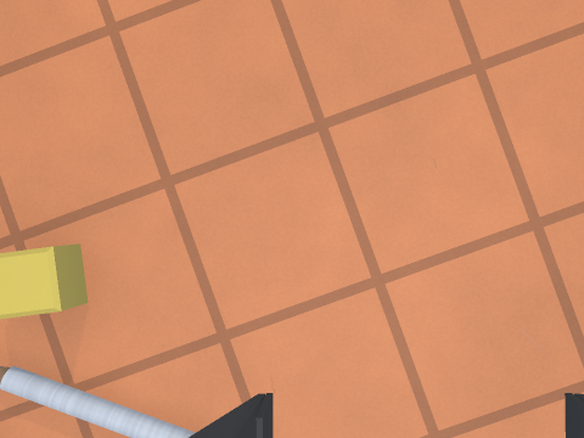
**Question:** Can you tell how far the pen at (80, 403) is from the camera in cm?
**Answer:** approx. 16.7 centimetres

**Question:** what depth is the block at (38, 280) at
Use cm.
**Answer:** approx. 15.6 centimetres

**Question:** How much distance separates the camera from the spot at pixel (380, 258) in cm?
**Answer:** approx. 16.5 centimetres

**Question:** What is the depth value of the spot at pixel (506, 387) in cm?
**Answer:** approx. 16.1 centimetres

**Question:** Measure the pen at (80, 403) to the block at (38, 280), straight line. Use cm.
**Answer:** approx. 4.0 centimetres

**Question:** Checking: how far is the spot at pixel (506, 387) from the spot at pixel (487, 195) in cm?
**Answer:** approx. 5.8 centimetres

